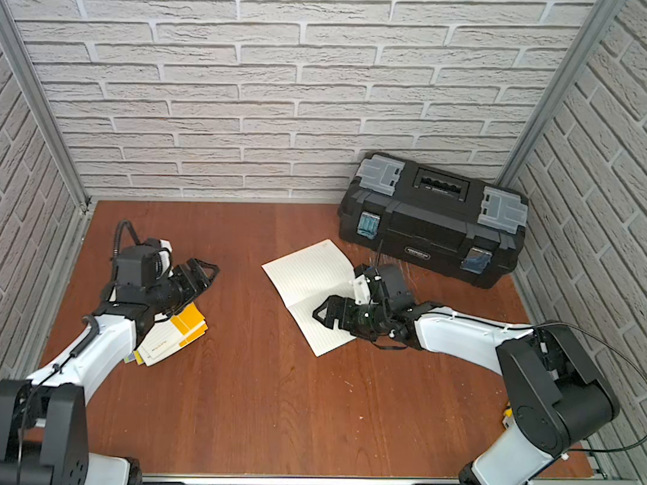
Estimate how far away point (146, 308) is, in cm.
66.9
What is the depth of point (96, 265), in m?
1.092
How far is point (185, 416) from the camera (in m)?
0.856
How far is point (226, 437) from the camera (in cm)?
83.4
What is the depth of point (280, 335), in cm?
97.0
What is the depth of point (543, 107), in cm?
100.6
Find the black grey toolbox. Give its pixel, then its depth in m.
(473, 230), 0.944 m
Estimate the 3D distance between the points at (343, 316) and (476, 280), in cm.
40.4
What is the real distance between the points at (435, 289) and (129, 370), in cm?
73.3
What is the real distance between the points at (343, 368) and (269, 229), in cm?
43.1
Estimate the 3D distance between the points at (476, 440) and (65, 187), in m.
1.153
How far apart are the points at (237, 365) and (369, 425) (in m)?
0.293
